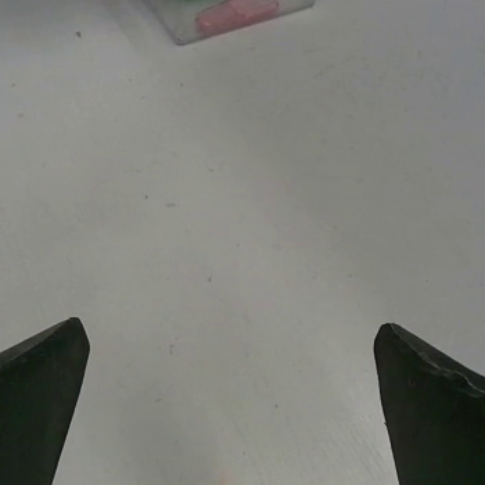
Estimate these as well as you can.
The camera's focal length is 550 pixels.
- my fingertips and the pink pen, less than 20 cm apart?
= No
